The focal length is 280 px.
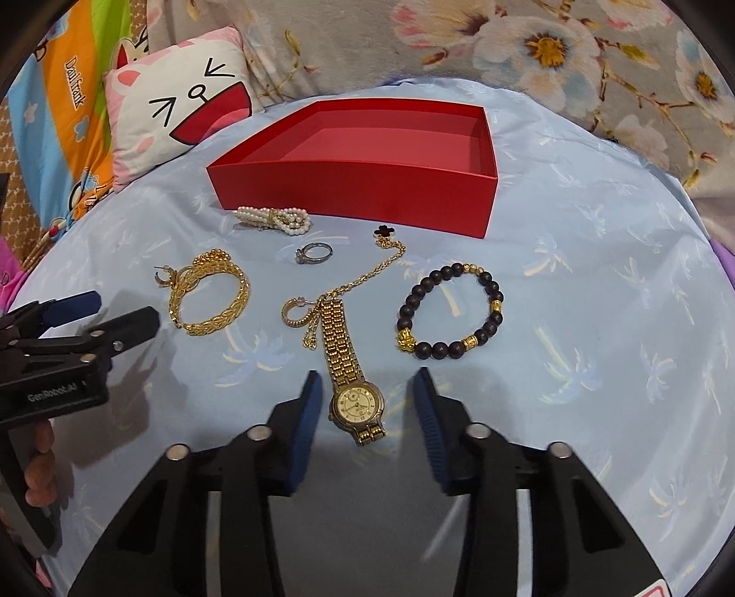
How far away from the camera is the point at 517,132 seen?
0.30m

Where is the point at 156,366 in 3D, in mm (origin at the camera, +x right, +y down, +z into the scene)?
(-131, 35, 137)

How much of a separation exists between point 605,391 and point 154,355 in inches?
10.64

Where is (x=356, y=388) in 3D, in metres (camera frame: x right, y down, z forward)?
(-0.006, 0.035, 0.122)

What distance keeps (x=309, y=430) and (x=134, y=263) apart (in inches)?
9.95

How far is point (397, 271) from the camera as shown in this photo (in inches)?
6.88

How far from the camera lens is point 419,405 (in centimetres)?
11.3

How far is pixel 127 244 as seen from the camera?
232mm

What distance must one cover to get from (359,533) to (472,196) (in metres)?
0.19

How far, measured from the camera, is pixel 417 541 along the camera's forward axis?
83 millimetres

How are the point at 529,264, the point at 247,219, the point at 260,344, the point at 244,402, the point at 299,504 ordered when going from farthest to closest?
1. the point at 247,219
2. the point at 529,264
3. the point at 260,344
4. the point at 244,402
5. the point at 299,504

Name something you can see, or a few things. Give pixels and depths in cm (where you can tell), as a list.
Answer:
- cartoon pillow (179,101): 35.5 cm
- round-faced gold link watch (356,402): 11.8 cm
- blue bedsheet (597,284): 15.8 cm
- pearl bracelet (275,220)
- orange striped cloth (69,92)
- smooth red cardboard box (358,193): 19.1 cm

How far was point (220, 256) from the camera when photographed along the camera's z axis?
0.19 metres

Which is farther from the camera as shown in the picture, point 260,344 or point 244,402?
point 260,344

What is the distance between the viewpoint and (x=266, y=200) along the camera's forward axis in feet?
0.72

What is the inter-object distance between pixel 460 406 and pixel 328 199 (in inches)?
6.79

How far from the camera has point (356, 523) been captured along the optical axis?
0.294 feet

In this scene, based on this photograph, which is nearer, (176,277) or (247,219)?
(176,277)
